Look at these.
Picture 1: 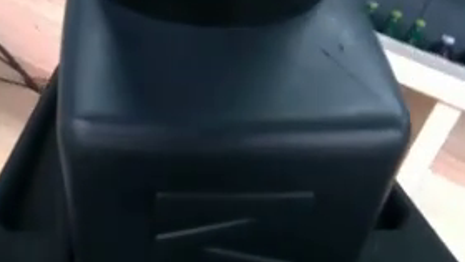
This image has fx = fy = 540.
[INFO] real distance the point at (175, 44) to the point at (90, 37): 0.010 m
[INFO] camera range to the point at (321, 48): 0.065 m
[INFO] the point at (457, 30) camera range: 1.939 m
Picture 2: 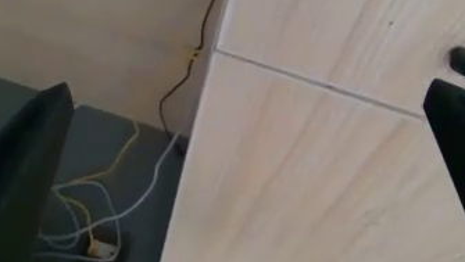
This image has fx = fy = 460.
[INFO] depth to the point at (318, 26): 0.339 m
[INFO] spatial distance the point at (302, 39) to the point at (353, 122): 0.114 m
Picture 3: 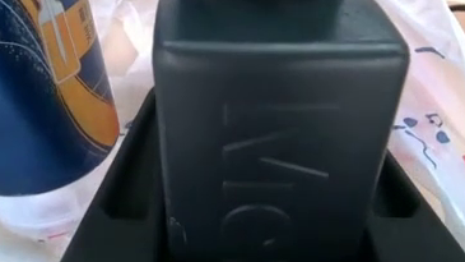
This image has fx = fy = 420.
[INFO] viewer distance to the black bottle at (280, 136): 0.060 m
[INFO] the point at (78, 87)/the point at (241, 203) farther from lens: the point at (78, 87)
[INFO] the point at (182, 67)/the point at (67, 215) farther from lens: the point at (67, 215)
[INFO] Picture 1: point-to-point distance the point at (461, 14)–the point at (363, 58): 2.038 m
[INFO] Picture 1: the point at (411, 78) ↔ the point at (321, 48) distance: 0.392 m
